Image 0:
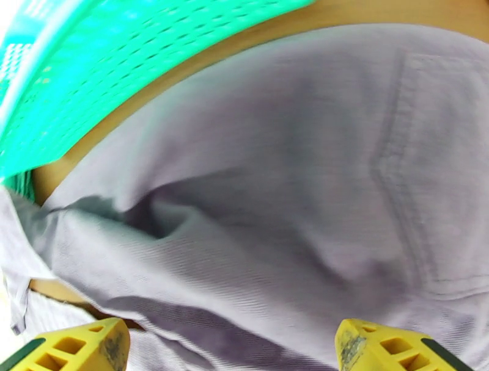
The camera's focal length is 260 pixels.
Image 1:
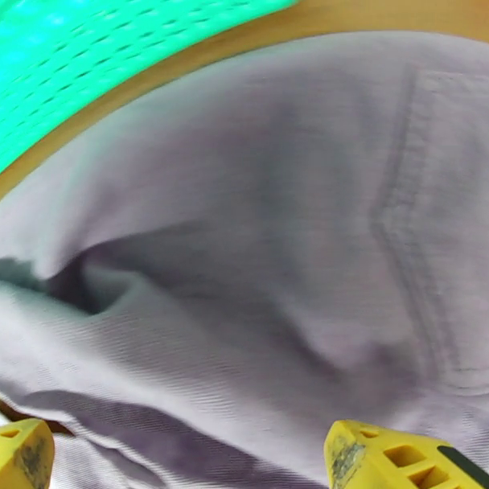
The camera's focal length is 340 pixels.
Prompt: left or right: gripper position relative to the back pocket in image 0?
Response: left

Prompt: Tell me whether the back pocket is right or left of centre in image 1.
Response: right

